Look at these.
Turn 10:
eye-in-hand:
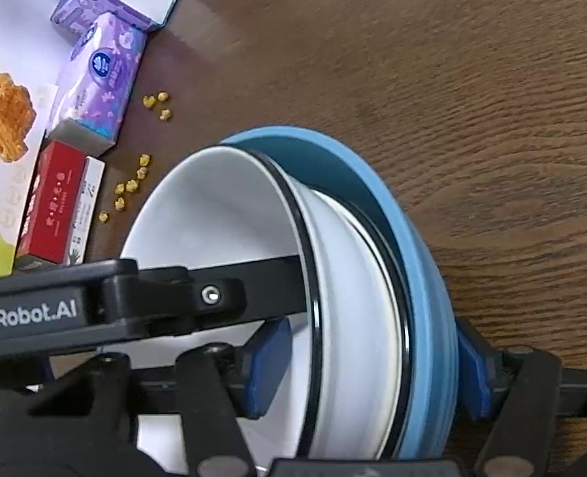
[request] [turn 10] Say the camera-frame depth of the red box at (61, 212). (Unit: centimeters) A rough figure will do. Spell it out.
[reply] forty centimetres
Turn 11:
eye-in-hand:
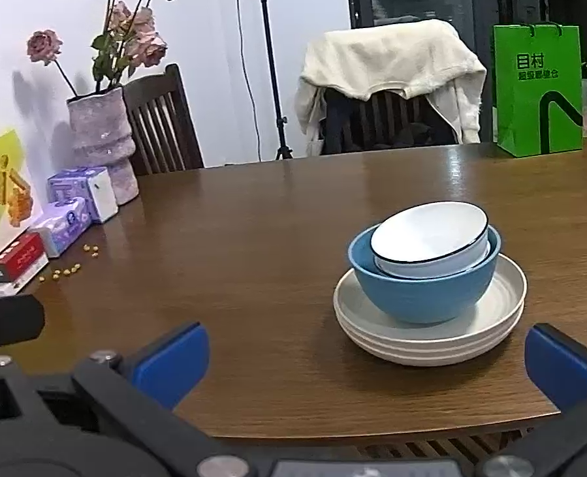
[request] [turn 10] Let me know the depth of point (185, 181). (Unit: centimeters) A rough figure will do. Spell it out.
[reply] fifteen centimetres
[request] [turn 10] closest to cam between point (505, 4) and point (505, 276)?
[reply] point (505, 276)
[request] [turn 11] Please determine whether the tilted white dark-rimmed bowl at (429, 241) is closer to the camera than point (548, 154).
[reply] yes
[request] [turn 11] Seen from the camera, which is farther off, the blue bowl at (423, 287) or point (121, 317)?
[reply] point (121, 317)
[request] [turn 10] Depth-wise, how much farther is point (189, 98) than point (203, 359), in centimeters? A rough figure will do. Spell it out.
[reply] twenty-eight centimetres
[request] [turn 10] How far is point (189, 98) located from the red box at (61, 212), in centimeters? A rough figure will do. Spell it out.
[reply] fifteen centimetres
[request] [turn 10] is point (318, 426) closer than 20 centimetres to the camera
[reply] yes
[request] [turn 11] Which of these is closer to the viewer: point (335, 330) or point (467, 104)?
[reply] point (335, 330)
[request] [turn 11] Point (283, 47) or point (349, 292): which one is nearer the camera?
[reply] point (349, 292)
